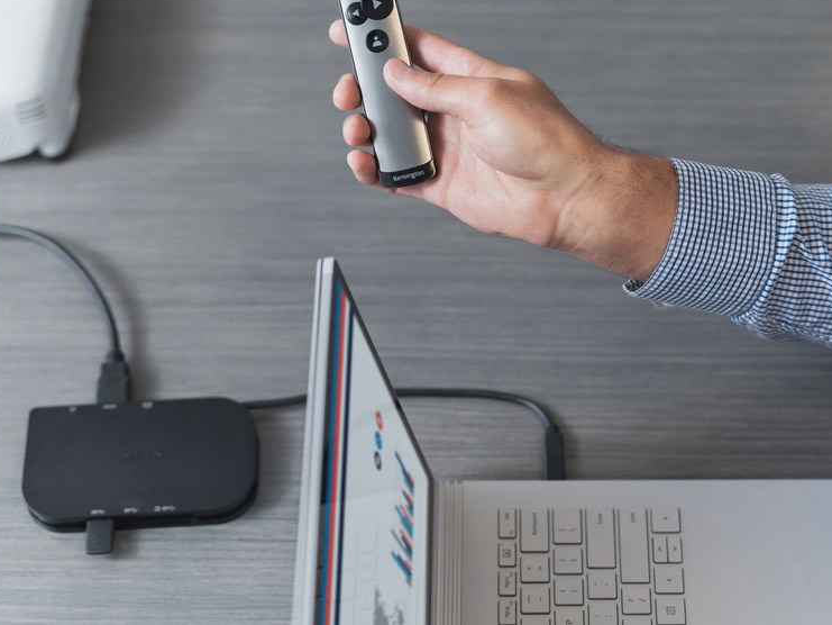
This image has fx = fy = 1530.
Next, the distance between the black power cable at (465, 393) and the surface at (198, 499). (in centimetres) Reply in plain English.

The black power cable at (465, 393) and the surface at (198, 499) are 16.1 centimetres apart.

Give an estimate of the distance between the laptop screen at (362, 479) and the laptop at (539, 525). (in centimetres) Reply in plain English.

As the crow flies, the laptop screen at (362, 479) to the laptop at (539, 525) is 17.1 centimetres.

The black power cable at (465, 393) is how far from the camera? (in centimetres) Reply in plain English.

From the lens, the black power cable at (465, 393) is about 87.6 centimetres away.

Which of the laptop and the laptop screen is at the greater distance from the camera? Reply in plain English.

Given the laptop and the laptop screen, the farther one from the lens is the laptop.

